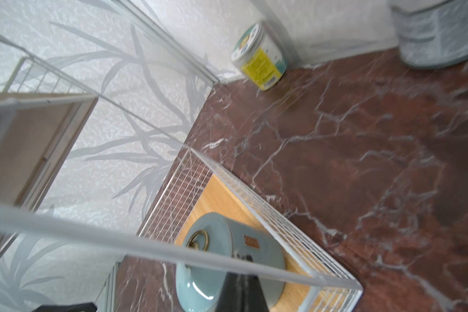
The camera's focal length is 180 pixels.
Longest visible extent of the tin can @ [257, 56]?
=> 10.7 cm
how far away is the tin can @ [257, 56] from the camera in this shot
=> 33.5 cm
